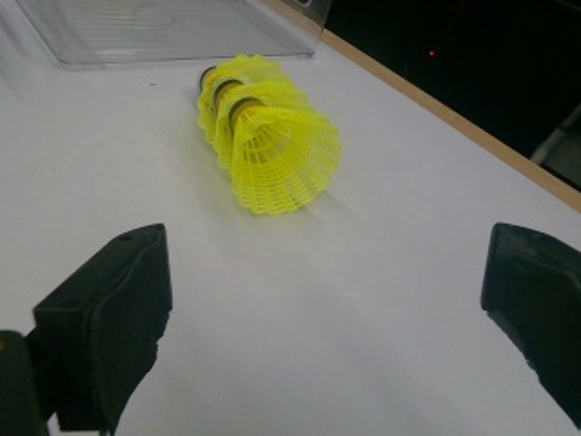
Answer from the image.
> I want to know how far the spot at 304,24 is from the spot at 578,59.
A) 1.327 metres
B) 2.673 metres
A
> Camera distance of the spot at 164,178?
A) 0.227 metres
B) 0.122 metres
A
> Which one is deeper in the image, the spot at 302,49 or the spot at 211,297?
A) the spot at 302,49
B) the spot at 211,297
A
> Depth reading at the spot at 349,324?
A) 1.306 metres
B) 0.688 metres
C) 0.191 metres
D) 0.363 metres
C
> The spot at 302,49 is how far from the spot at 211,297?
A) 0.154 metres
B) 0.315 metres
B
